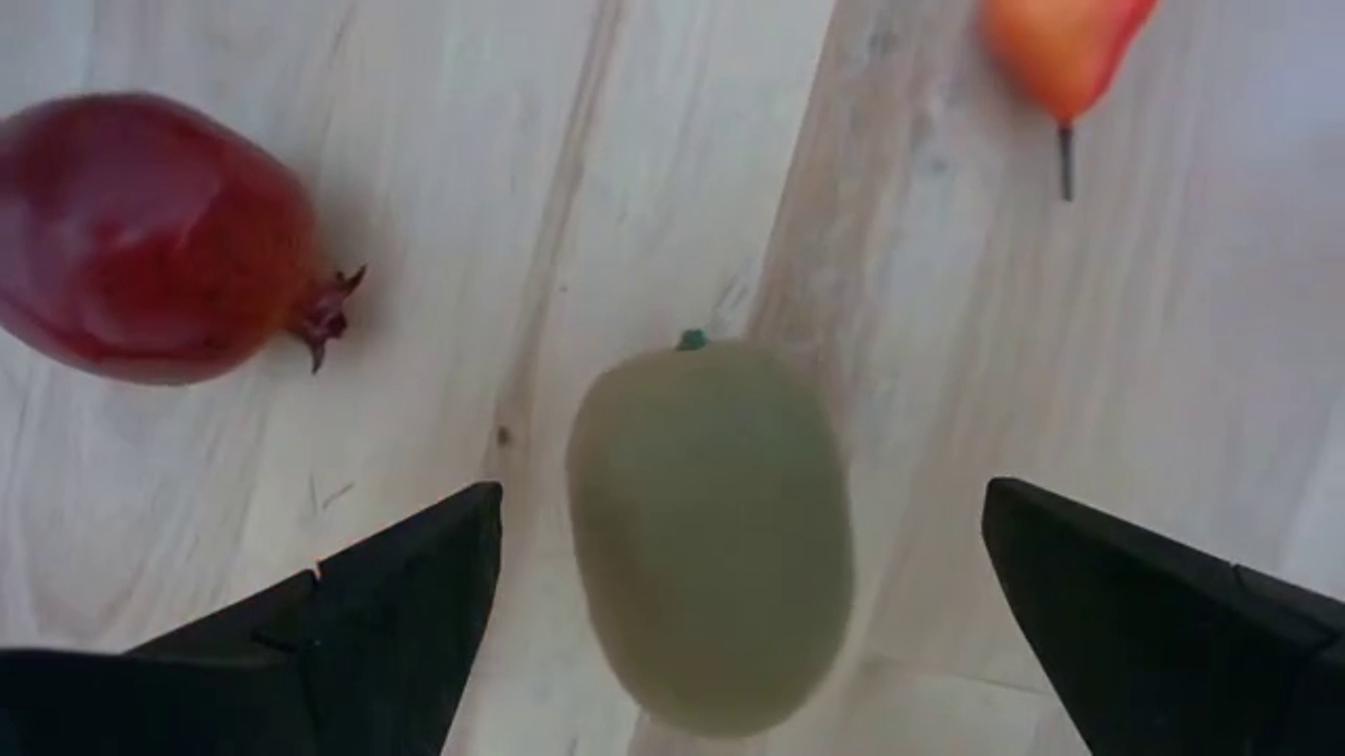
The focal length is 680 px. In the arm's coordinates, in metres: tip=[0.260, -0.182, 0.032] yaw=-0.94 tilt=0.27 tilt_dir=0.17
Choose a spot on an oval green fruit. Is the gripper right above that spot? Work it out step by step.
Oval green fruit: pixel (713, 532)
Where the gripper would land: (740, 503)
Gap right in the image: about -0.005 m
Gap up in the image: about -0.004 m
Image right, in the arm's axes = (cos(yaw), sin(yaw)) = (cos(-0.94), sin(-0.94)) = (0.590, -0.808)
Image up, in the arm's axes = (-sin(yaw), cos(yaw)) = (0.808, 0.590)
Move = gap right * image right + gap up * image up = -0.005 * (0.590, -0.808) + (-0.004) * (0.808, 0.590) = (-0.006, 0.002) m
Goal = tip + move = (0.260, -0.182) + (-0.006, 0.002) = (0.254, -0.180) m
Length of the move = sqrt((-0.006)^2 + 0.002^2) = 0.006 m
Lined up (within 0.02 m)? 0.006 < 0.02, so yes
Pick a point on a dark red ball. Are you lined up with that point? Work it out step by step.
Dark red ball: pixel (148, 236)
Where the gripper would land: (740, 503)
Gap right in the image: about -0.087 m
Gap up in the image: about 0.041 m
Image right, in the arm's axes = (cos(yaw), sin(yaw)) = (cos(-0.94), sin(-0.94)) = (0.590, -0.808)
Image up, in the arm's axes = (-sin(yaw), cos(yaw)) = (0.808, 0.590)
Move = gap right * image right + gap up * image up = -0.087 * (0.590, -0.808) + 0.041 * (0.808, 0.590) = (-0.018, 0.094) m
Goal = tip + move = (0.260, -0.182) + (-0.018, 0.094) = (0.242, -0.088) m
Length of the move = sqrt((-0.018)^2 + 0.094^2) = 0.096 m
Lined up (within 0.02 m)? 0.096 >= 0.02, so no
